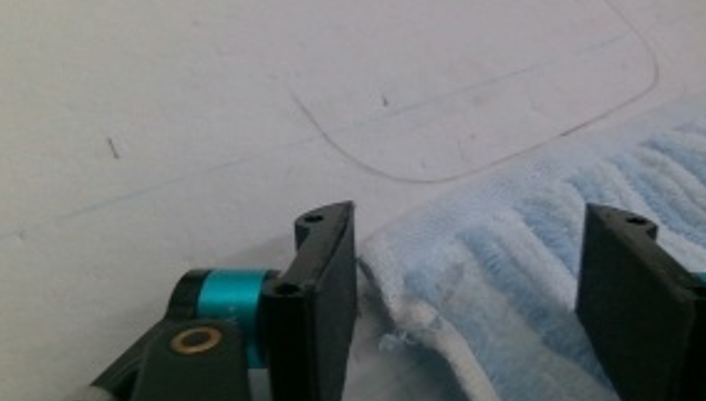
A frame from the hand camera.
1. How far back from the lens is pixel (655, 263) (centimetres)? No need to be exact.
7
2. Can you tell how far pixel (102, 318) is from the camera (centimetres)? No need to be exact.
10
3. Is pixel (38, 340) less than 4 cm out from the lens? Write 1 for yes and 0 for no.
0
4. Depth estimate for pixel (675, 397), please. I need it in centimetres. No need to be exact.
7
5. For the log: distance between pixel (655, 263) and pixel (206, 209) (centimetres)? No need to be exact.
8
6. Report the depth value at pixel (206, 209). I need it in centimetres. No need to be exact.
11
